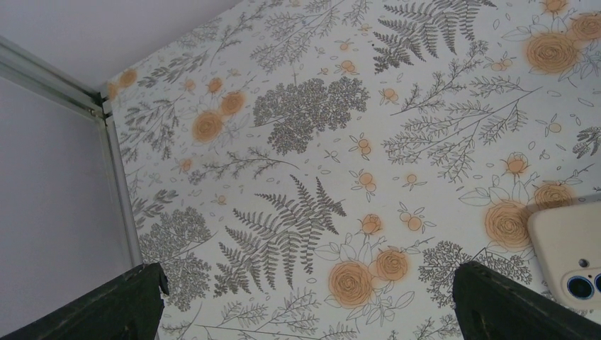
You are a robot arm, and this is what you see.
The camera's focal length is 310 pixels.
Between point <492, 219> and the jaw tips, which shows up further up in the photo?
point <492, 219>
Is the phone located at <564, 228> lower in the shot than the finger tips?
no
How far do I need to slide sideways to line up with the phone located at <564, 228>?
right 21.1 centimetres
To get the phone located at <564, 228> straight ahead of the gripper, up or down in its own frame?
down
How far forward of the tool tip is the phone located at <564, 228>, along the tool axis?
13.6 centimetres
